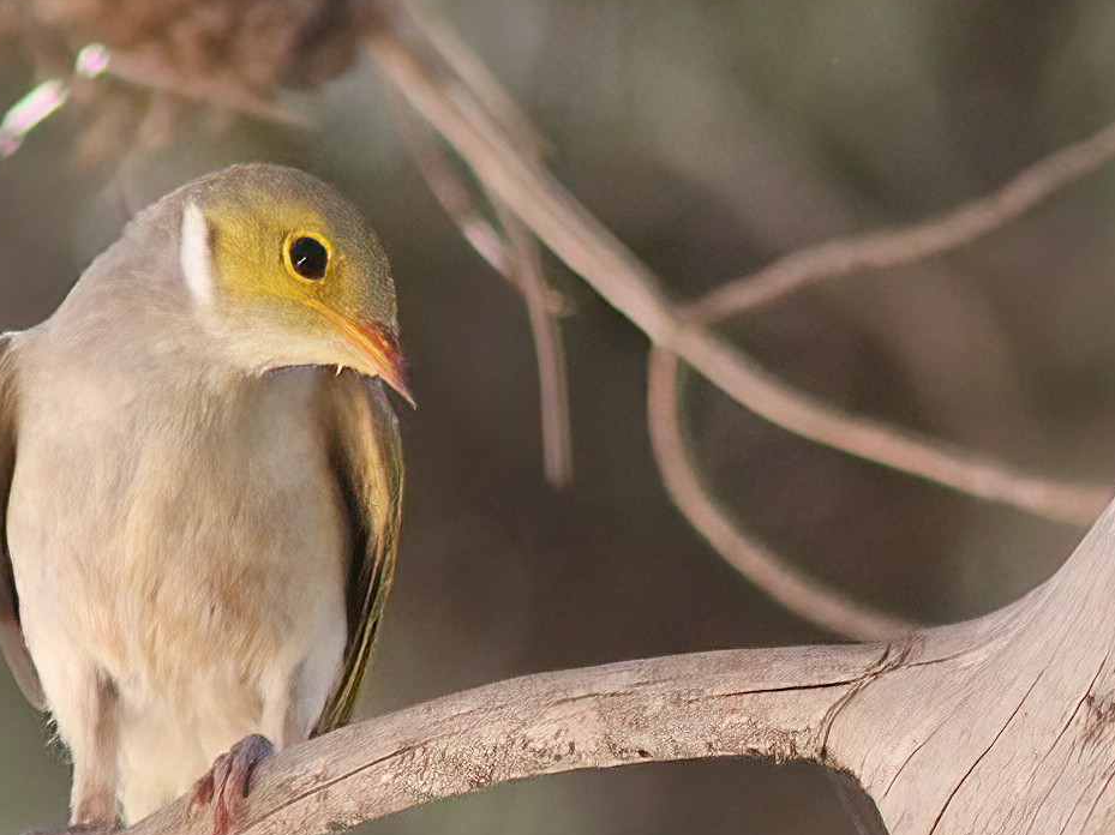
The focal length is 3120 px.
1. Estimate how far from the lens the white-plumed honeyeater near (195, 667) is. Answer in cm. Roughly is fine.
45cm
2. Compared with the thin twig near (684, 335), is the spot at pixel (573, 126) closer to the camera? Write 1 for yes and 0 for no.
0
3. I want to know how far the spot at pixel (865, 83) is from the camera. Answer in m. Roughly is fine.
0.55m
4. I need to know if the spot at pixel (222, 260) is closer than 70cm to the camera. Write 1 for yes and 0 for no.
1
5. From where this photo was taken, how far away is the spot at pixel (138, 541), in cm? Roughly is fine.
44cm
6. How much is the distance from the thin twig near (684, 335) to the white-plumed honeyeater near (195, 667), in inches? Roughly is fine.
4in
